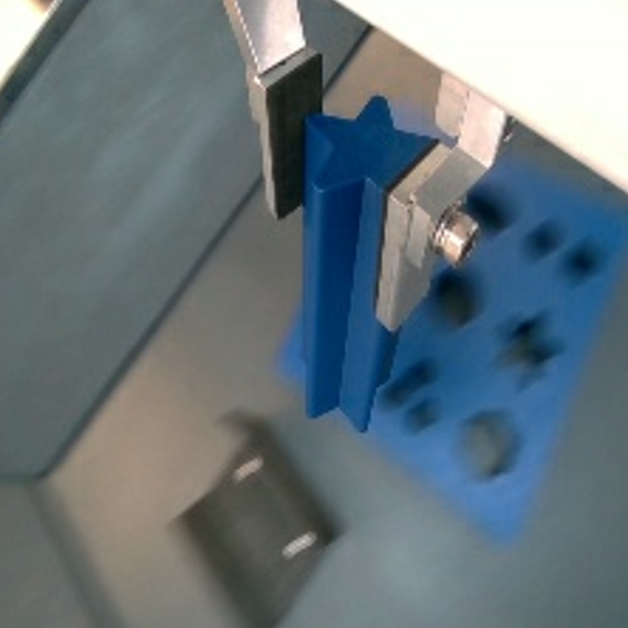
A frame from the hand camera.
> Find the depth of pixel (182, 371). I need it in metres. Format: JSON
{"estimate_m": 0.491}
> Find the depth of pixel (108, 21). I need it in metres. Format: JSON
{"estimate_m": 0.437}
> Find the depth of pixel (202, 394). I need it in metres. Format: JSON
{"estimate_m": 0.480}
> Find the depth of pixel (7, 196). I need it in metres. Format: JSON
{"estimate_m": 0.442}
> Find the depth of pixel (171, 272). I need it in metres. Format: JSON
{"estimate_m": 0.500}
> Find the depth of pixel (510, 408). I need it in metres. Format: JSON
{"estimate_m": 0.352}
